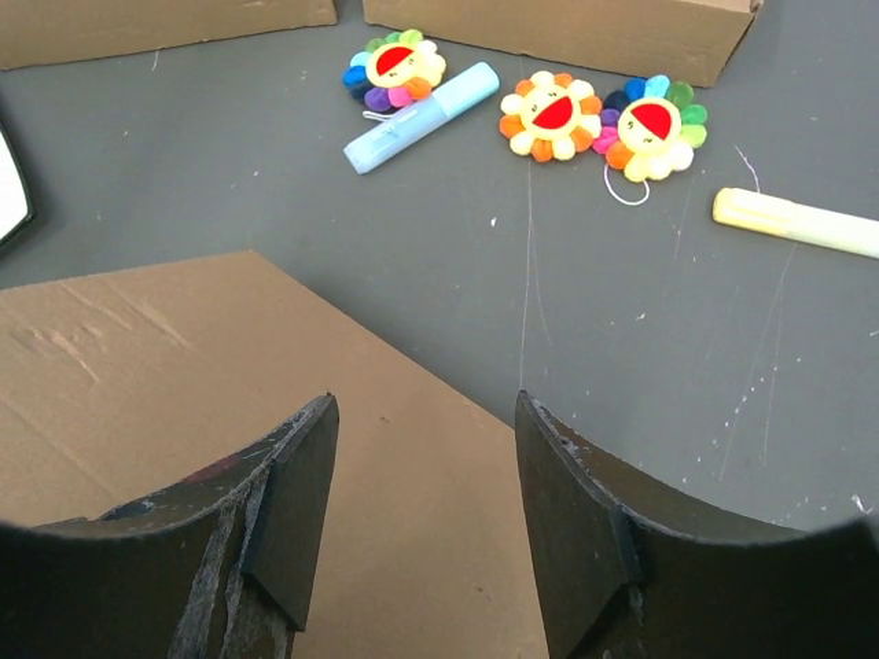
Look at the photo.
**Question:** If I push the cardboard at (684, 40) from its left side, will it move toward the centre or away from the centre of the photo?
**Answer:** away from the centre

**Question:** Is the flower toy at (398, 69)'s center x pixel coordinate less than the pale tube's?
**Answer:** yes

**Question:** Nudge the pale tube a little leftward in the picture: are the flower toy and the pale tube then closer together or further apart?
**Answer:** closer together

